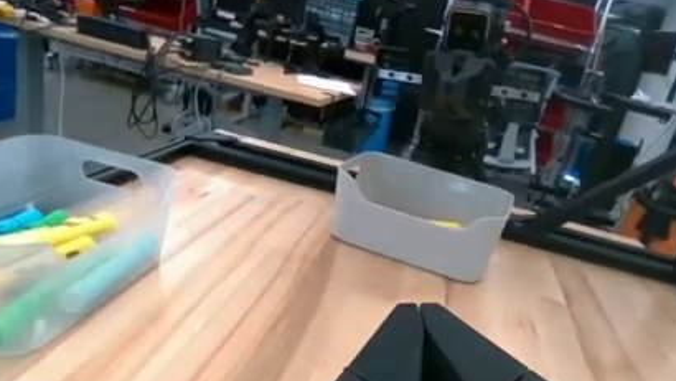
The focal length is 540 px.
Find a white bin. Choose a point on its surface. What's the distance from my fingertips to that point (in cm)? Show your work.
Where the fingertips would meet: at (423, 333), depth ≈ 11.0 cm
White bin: at (404, 195), depth ≈ 68.2 cm
Forward = object depth - fingertip depth = 68.2 - 11.0 = 57.2 cm
Right of the fingertips ≈ 2.9 cm
Down from the fingertips ≈ -7.5 cm
Total distance = √(forward² + right² + down²) = √(57.2² + 2.9² + (-7.5)²) = 57.8 cm
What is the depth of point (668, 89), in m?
3.664
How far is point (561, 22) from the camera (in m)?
3.617
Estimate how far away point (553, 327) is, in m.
0.540
